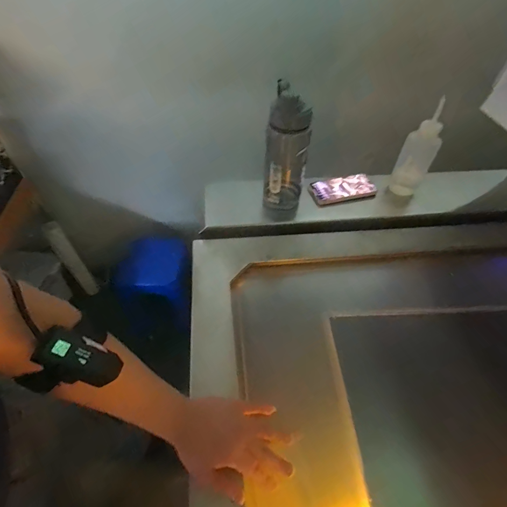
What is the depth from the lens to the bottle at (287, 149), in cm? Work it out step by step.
Opposite edges: (288, 81), (265, 214)
Real size across the line of sight ~ 29.2 cm
Size in pixels = sqrt((288 - 265)**2 + (214 - 81)**2) = 135 px
Focal length ~ 300 px
Distance from the camera = focal length * real size / size in pixels = 300 * 29.2 / 135 = 64.9 cm
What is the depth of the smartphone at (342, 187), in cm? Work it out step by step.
Opposite edges: (311, 195), (374, 184)
Real size across the line of sight ~ 16.2 cm
Size in pixels = sqrt((374 - 311)**2 + (195 - 184)**2) = 64 px
Distance from the camera = focal length * real size / size in pixels = 300 * 16.2 / 64 = 75.9 cm
